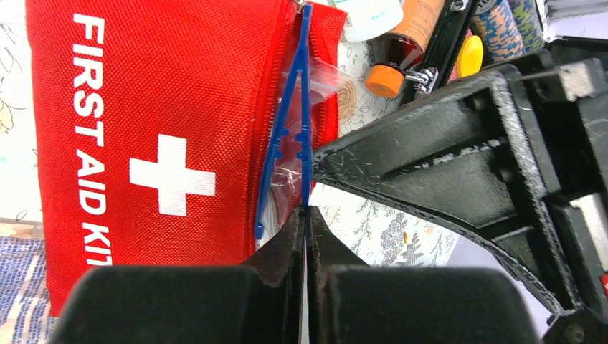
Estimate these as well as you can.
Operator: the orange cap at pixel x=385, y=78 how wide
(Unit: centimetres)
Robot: 2.9 cm.
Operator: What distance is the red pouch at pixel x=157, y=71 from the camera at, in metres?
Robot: 0.119 m.
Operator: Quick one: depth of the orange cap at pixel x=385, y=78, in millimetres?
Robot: 254 mm.
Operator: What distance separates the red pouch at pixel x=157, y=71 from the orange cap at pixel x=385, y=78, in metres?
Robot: 0.187 m.
